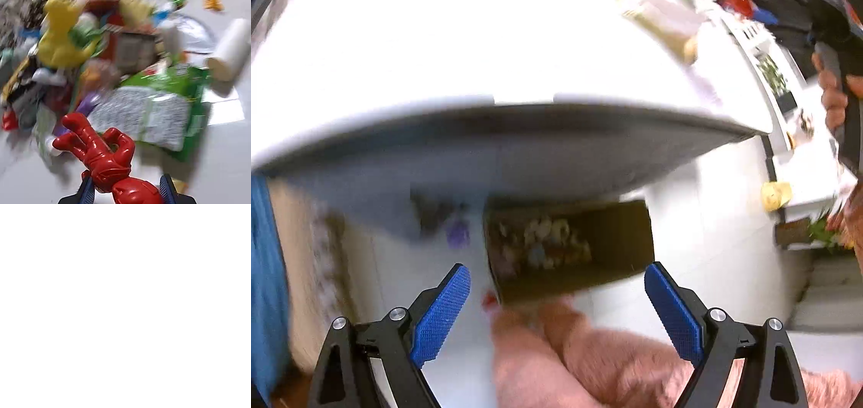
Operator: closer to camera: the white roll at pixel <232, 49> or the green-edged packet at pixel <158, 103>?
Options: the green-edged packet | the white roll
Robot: the green-edged packet
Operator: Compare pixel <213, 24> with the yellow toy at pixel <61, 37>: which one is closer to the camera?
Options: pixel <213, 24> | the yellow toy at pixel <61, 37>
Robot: the yellow toy at pixel <61, 37>
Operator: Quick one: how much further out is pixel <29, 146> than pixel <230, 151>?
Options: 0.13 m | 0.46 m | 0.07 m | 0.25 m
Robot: 0.13 m
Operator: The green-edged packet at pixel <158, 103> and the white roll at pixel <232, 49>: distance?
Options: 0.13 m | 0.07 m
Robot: 0.13 m
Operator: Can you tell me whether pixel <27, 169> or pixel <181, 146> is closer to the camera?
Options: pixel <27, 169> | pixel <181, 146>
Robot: pixel <181, 146>
